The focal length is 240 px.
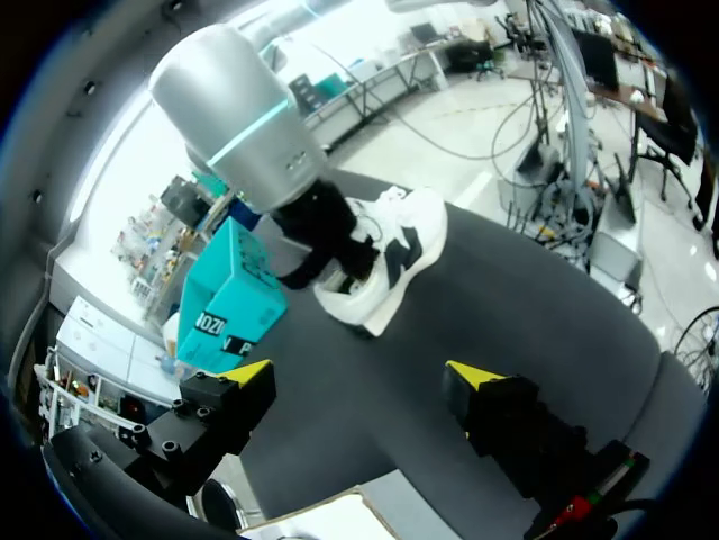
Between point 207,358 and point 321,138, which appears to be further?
point 321,138

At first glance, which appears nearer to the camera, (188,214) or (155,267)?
(188,214)

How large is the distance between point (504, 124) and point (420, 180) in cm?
112.6

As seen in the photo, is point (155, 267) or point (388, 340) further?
point (155, 267)

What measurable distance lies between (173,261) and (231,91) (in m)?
3.027

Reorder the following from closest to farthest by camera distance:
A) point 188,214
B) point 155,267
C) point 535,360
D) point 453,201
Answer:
point 535,360
point 453,201
point 188,214
point 155,267

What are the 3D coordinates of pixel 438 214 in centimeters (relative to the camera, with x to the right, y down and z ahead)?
(13.4, -10.5, 38.1)

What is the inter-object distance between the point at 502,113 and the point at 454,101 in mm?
859

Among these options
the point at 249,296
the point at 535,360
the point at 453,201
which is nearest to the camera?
the point at 535,360

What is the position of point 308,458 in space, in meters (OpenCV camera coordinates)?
(-0.086, 0.302, 0.302)

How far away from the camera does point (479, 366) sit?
0.261 m

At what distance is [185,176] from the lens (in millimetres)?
2180

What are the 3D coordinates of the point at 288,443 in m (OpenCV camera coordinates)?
(-0.129, 0.302, 0.335)

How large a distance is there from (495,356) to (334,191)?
0.278 m

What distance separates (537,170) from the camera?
80.1 centimetres

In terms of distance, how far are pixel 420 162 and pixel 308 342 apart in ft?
6.449

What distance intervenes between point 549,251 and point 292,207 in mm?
361

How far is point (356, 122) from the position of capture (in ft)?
10.021

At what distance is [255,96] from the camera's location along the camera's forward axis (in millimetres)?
130

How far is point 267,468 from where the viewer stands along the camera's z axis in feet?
1.047

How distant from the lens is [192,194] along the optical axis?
2.020 m

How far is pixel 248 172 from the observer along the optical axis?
0.550 ft

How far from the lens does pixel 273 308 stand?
1.641 feet
